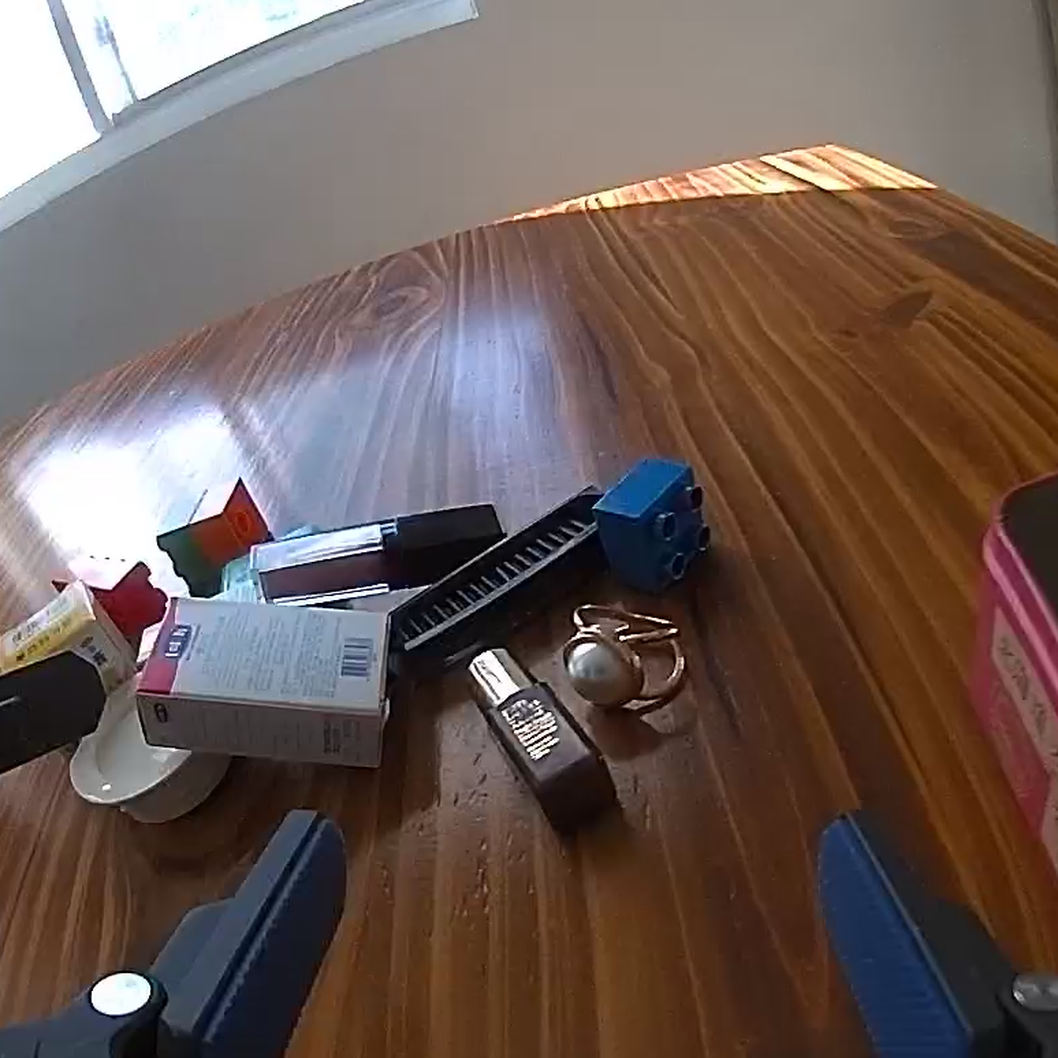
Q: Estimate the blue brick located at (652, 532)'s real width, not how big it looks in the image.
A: approximately 3.6 cm
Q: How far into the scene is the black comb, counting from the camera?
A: approximately 27.7 cm
